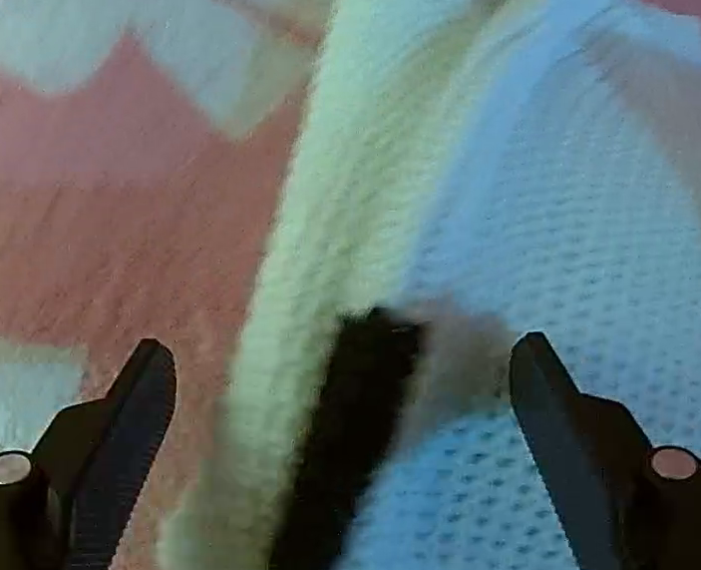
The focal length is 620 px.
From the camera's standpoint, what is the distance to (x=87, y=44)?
151 mm

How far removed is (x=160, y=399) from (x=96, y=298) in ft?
0.142

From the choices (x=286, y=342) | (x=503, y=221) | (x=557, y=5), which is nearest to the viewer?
(x=286, y=342)

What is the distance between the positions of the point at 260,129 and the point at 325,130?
0.034m

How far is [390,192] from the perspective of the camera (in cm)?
12.5

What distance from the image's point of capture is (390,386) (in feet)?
0.364

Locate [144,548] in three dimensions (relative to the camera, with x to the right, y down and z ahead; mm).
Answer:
(-47, 63, 129)

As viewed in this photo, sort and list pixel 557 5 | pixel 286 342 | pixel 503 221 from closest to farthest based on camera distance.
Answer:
pixel 286 342 → pixel 503 221 → pixel 557 5

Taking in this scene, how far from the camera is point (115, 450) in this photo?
0.283 ft

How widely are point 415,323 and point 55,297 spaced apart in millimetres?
85

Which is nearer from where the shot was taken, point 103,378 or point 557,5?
point 103,378

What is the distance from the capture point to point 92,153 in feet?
0.478

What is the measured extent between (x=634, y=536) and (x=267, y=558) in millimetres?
61

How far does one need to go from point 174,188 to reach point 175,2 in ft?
0.195

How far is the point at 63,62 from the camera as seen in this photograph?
148 mm

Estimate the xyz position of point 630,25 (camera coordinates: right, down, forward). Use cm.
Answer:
(9.8, -8.6, 18.2)

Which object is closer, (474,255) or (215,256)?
(474,255)

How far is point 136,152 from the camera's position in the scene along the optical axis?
14.9 centimetres

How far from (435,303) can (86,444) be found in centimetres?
6.9

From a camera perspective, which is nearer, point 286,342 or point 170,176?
point 286,342

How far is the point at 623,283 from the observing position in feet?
0.466

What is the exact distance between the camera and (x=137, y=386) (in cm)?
9.8

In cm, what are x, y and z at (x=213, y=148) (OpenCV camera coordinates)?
(-3.6, -3.5, 15.5)
